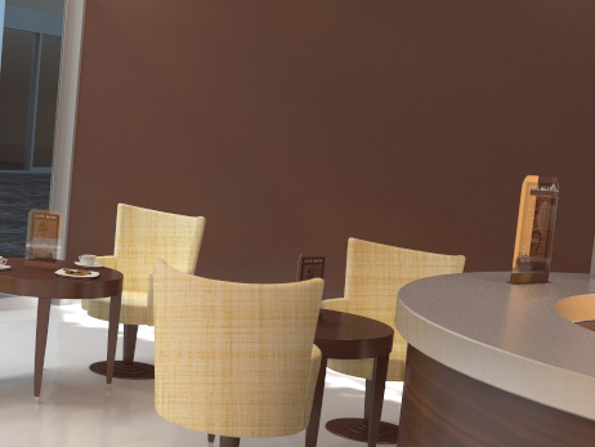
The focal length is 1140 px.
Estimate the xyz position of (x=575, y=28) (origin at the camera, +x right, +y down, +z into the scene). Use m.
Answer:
(1.57, -1.10, 6.67)

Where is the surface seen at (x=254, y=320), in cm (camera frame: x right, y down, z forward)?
(-17, 38, 453)

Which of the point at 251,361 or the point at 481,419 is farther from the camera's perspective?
the point at 251,361

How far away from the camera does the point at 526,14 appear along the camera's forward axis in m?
6.90

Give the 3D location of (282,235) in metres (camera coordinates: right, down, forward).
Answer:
(-0.11, 0.08, 8.04)

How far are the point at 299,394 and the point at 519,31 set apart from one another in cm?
316

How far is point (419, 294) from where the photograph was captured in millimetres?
3872

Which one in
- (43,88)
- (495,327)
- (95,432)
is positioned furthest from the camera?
(43,88)

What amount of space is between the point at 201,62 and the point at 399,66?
1.65 m

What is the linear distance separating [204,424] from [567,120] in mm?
3152

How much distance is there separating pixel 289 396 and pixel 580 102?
2903mm

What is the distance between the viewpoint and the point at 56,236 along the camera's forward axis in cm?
644

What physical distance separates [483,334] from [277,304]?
4.80 feet

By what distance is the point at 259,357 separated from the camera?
4.57 metres

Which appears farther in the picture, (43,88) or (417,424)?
(43,88)

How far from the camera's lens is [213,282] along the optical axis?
4520mm

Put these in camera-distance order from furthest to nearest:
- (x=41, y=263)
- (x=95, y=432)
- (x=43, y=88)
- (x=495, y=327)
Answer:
(x=43, y=88), (x=41, y=263), (x=95, y=432), (x=495, y=327)

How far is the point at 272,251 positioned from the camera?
8.09 metres

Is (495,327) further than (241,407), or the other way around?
(241,407)

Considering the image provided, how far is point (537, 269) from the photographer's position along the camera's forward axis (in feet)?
14.9

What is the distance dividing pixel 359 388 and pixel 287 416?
2.68m

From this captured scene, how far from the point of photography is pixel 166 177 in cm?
857

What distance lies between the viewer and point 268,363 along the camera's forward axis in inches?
181
